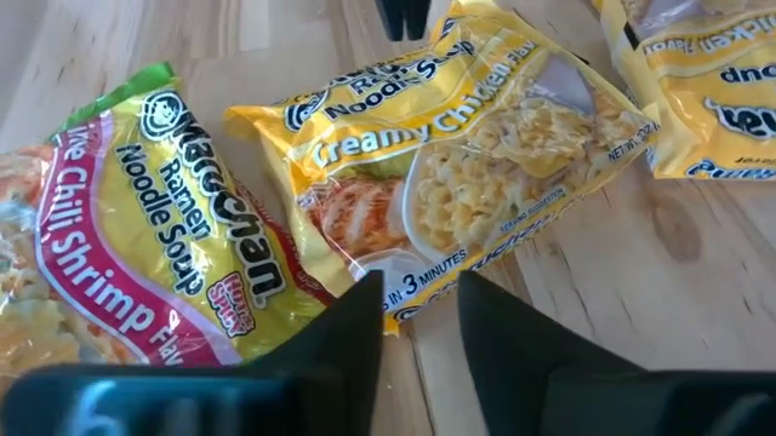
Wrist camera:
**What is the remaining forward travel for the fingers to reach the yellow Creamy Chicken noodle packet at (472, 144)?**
3.8 centimetres

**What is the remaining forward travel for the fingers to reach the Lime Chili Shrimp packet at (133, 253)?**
1.5 centimetres

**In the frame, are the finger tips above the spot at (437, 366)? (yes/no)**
yes

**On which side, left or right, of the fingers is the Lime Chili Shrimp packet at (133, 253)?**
left

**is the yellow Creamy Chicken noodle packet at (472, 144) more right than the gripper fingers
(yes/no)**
yes

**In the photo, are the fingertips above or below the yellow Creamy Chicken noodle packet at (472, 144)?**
below

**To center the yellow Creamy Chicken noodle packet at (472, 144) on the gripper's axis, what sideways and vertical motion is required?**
right: 1.7 centimetres, up: 3.4 centimetres

